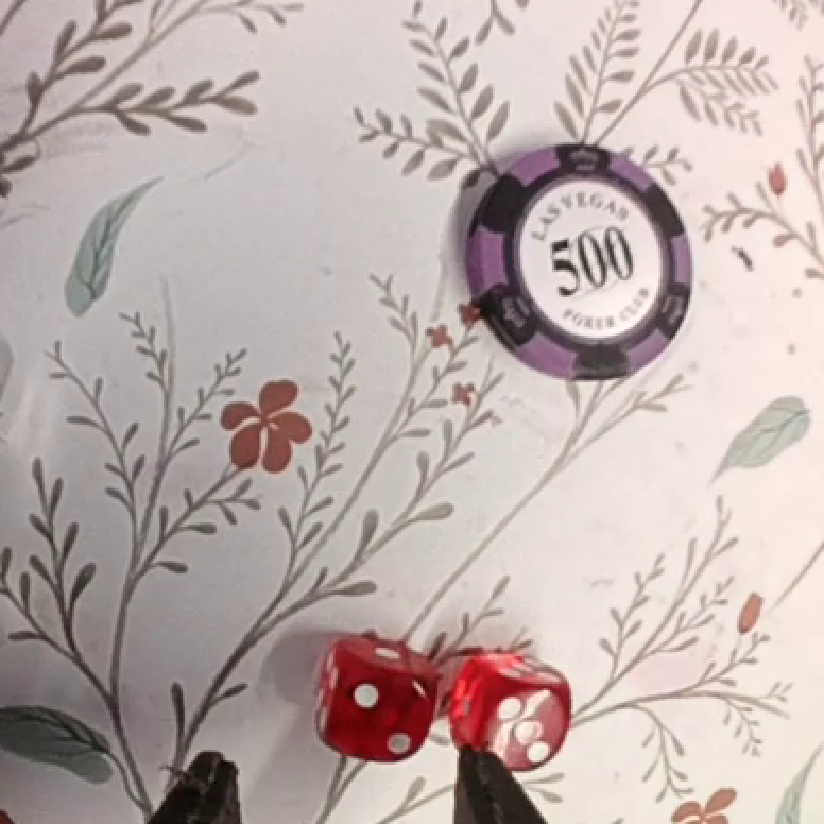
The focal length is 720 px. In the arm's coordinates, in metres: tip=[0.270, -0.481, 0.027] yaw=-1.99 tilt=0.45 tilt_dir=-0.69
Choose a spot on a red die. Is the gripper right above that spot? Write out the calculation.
Red die: pixel (379, 687)
Spot straight below the gripper: (343, 761)
Offset right in the picture ≈ 0.005 m
Offset up in the picture ≈ 0.011 m
Picture right, in the arm's axes = (cos(yaw), sin(yaw)) = (cos(-1.99), sin(-1.99)) = (-0.407, -0.913)
Picture up, in the arm's axes = (-sin(yaw), cos(yaw)) = (0.913, -0.407)
Move = offset right × picture right + offset up × picture up = 0.005 × (-0.407, -0.913) + 0.011 × (0.913, -0.407) = (0.008, -0.009) m
Goal = tip + move = (0.270, -0.481) + (0.008, -0.009) = (0.278, -0.490) m
Length of the move = √(0.008² + (-0.009)²) = 0.012 m
Lined up (within 0.02 m)? 0.012 < 0.02, so yes
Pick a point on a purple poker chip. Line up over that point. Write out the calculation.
Purple poker chip: pixel (576, 247)
Spot straight below the gripper: (343, 761)
Offset right in the picture ≈ 0.038 m
Offset up in the picture ≈ 0.078 m
Picture right, in the arm's axes = (cos(yaw), sin(yaw)) = (cos(-1.99), sin(-1.99)) = (-0.407, -0.913)
Picture up, in the arm's axes = (-sin(yaw), cos(yaw)) = (0.913, -0.407)
Move = offset right × picture right + offset up × picture up = 0.038 × (-0.407, -0.913) + 0.078 × (0.913, -0.407) = (0.056, -0.066) m
Goal = tip + move = (0.270, -0.481) + (0.056, -0.066) = (0.326, -0.547) m
Length of the move = √(0.056² + (-0.066)²) = 0.087 m
Lined up before the move (within 0.02 m)? 0.087 ≥ 0.02, so no
